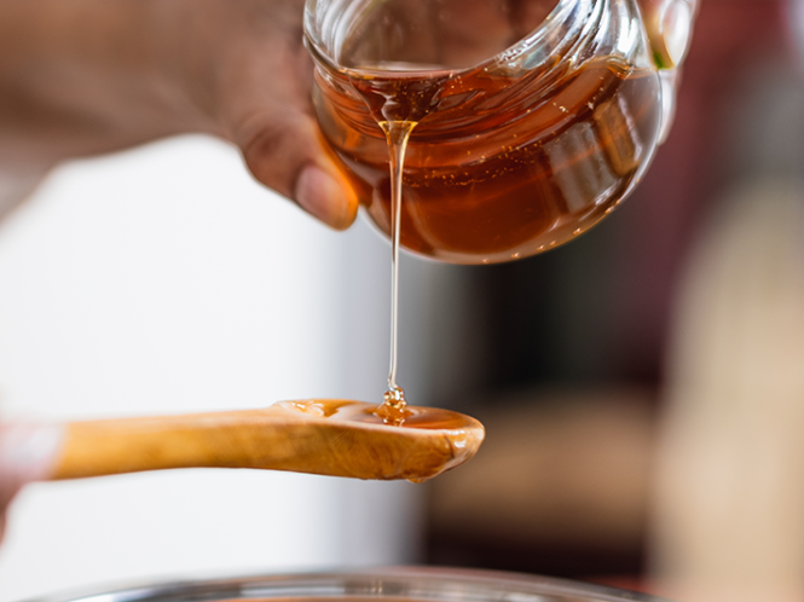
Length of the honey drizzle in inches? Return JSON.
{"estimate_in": 2.8}
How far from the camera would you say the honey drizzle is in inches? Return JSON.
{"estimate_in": 16.2}
